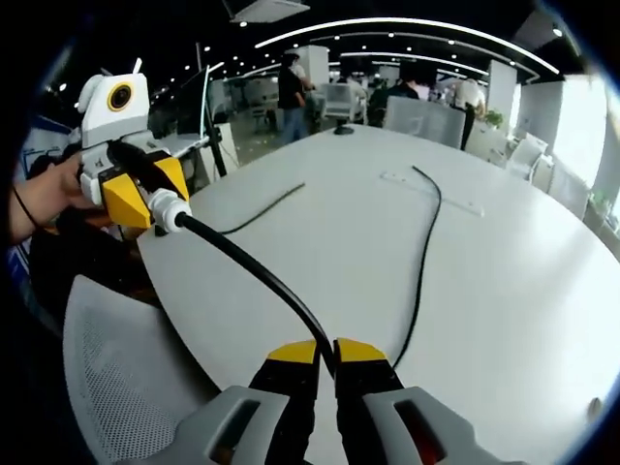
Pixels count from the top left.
Q1. I'd like to know the distance between the spot at 340,171 and the spot at 232,79. I need it in centimetres. A rough figure will do. Digits only.
A1. 509

Q2. Find the depth of the spot at 340,171. I need it in centimetres. A rough figure will do. Digits only.
A2. 57

Q3. If I'm looking through this camera, how far away is the spot at 239,170 in centimetres? A rough figure will do. Digits only.
A3. 63

Q4. distance from the spot at 239,170 to the spot at 216,296 in centimetres? A rough figure will do. Digits only.
A4. 49

Q5. Estimate how far from the lens the spot at 375,145 is. I need it in centimetres. A rough figure will do. Digits only.
A5. 75

Q6. Camera distance of the spot at 216,296 in centimetres? A rough figure will do. Digits only.
A6. 28

Q7. depth from camera for the spot at 232,79
I need it in centimetres. A rough figure will do. Digits only.
A7. 342

Q8. Give me the depth of the spot at 491,248. I need it in centimetres. A rough figure will do. Digits only.
A8. 32

